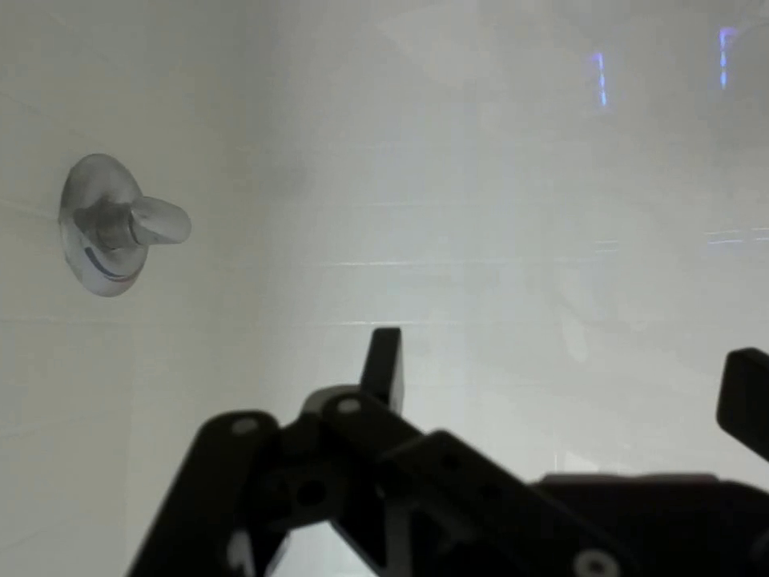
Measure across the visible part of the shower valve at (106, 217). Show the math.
True span ≈ 15.3 cm
Edges: (68, 173), (145, 262)
Span in the image = √((145 − 68)² + (262 − 173)²) = 118 px
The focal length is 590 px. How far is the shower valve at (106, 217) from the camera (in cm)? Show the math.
Distance from the camera = focal length × true span ÷ span in the image = 590 × 15.3 ÷ 118 = 76.5 cm
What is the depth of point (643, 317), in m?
1.005
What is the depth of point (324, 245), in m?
1.079
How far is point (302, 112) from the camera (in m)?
1.075
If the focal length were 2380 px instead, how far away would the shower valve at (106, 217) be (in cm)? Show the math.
Distance from the camera = focal length × true span ÷ span in the image = 2380 × 15.3 ÷ 118 = 308.6 cm
